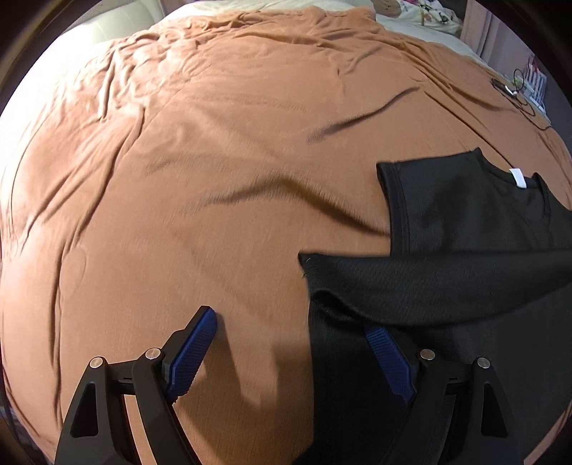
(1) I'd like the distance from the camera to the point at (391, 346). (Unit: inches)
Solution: about 3.0 inches
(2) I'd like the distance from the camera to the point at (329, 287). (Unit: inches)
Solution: about 4.1 inches
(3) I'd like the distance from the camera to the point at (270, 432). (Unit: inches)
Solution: about 3.3 inches
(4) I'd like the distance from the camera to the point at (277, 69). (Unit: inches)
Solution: about 9.0 inches
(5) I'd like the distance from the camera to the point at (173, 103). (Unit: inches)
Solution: about 8.7 inches
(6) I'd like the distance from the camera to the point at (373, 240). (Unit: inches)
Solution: about 4.9 inches
